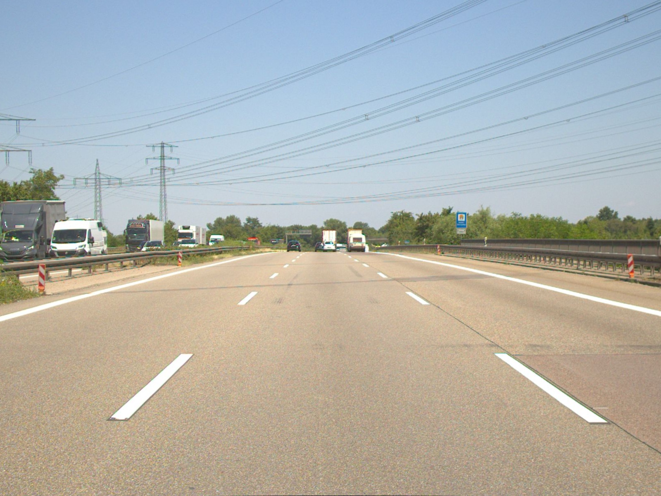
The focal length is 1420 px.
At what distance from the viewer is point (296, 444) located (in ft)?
33.3

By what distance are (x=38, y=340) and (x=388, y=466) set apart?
11.6m

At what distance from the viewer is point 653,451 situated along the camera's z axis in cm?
997

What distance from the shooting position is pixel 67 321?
2384 centimetres

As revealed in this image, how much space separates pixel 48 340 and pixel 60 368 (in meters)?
4.41

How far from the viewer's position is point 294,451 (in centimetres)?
991

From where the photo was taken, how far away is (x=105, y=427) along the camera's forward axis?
36.2 ft

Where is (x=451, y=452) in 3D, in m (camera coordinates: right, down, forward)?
(0.86, 1.44, 10.05)

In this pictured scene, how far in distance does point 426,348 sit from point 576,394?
16.7 feet

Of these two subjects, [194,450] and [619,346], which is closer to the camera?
[194,450]

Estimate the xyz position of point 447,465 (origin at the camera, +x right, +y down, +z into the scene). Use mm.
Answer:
(770, 1425, 9352)

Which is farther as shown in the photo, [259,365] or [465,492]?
[259,365]

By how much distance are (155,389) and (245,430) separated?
2.83 m

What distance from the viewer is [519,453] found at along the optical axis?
990 centimetres

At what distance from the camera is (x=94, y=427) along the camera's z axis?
11003 mm

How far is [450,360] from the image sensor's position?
16863mm

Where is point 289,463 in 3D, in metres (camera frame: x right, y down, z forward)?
(-0.27, 1.43, 9.45)

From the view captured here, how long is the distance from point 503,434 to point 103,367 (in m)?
6.29

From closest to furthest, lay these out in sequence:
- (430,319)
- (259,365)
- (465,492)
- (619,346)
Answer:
(465,492) < (259,365) < (619,346) < (430,319)

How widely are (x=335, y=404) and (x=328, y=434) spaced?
1826 millimetres

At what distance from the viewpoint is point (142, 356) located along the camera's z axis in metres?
17.3

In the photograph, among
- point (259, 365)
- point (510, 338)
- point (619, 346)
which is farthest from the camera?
point (510, 338)

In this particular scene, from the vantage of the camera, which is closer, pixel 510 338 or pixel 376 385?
pixel 376 385
